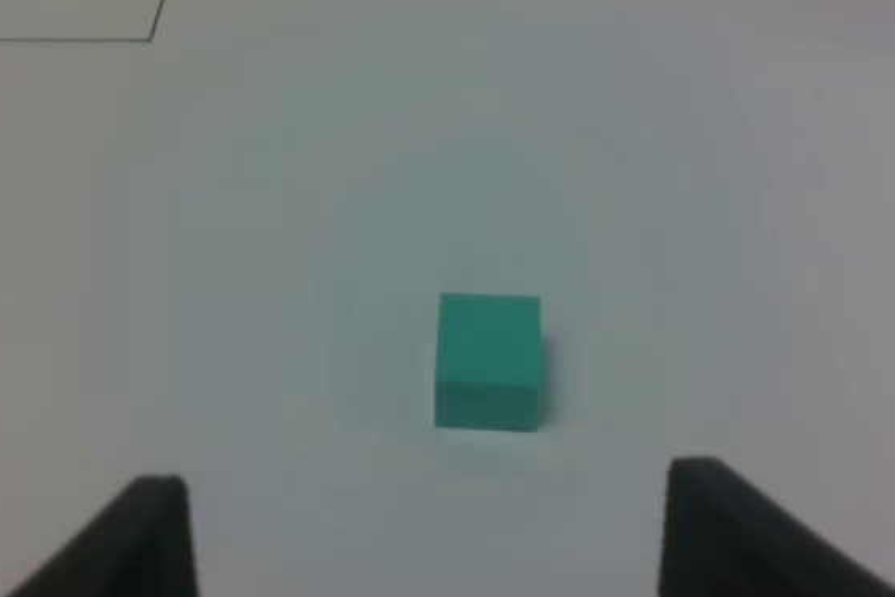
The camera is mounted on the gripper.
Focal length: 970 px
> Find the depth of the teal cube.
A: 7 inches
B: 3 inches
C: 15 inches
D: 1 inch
C
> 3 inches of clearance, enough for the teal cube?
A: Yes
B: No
A
